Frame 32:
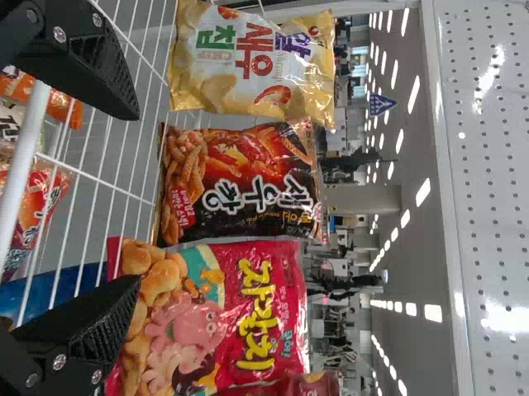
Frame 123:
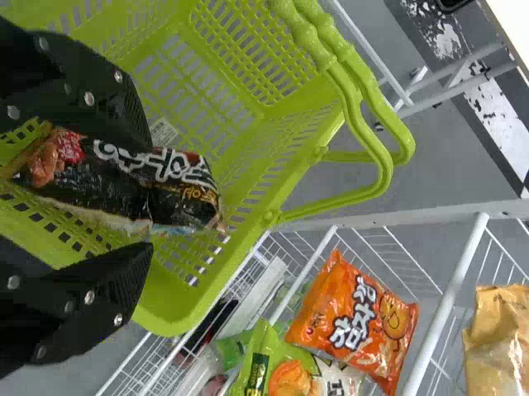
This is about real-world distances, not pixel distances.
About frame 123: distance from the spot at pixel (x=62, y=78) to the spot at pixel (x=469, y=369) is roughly 369 mm
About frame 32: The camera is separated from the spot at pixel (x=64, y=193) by 503 mm.
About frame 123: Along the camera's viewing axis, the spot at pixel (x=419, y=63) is 1856 mm out.
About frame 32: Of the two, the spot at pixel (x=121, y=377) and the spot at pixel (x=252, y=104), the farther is the spot at pixel (x=252, y=104).
